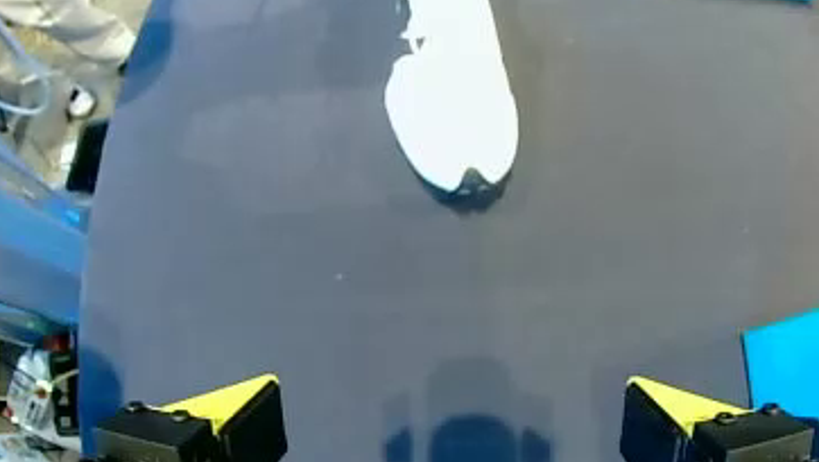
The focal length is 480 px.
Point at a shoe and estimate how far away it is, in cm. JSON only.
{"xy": [451, 107], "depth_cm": 36.1}
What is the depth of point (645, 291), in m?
0.376
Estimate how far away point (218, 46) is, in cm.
48.9
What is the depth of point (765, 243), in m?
0.385
